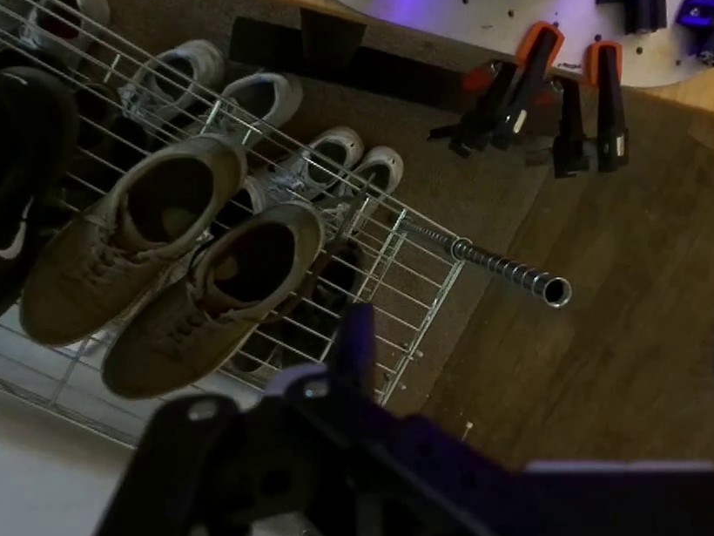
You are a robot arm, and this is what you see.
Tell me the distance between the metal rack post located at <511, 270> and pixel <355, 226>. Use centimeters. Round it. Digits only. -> 76
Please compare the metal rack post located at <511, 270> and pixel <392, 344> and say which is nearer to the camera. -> metal rack post located at <511, 270>
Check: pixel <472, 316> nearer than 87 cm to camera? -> No
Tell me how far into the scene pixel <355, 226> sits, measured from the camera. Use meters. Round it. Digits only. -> 1.32
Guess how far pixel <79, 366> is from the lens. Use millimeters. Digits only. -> 880
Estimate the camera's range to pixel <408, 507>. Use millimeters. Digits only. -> 86
